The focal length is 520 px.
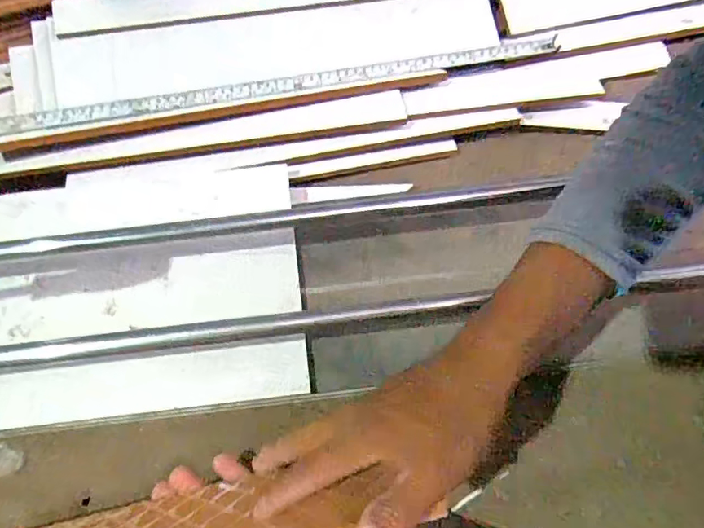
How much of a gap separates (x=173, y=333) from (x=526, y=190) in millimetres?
327

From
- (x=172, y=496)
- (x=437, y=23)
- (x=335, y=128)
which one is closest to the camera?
(x=172, y=496)

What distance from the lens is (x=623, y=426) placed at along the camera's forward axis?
519 millimetres

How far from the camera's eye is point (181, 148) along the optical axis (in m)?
0.549

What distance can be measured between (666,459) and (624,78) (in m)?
0.435

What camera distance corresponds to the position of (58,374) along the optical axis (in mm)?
437

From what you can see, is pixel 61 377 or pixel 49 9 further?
pixel 49 9

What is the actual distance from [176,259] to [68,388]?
0.150 meters

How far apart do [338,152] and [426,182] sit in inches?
4.27

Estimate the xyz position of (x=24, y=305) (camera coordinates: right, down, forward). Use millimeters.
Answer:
(-314, 40, 476)

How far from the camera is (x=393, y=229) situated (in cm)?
52.8

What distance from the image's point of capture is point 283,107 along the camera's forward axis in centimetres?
56.6

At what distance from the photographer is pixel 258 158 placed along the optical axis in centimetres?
55.8

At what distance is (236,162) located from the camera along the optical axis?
1.825 ft

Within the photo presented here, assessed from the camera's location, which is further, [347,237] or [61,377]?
[347,237]

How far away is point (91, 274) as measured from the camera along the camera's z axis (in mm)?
488

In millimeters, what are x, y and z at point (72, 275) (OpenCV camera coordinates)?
(-272, 11, 487)

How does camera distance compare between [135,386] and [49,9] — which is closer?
[135,386]

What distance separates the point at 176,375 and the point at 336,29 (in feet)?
1.475

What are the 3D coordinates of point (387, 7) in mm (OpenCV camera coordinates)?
(41, -302, 621)

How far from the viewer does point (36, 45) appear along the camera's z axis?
57.7cm

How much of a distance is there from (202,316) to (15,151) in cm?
27.1

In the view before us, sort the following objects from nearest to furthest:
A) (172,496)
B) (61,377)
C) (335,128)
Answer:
(172,496)
(61,377)
(335,128)
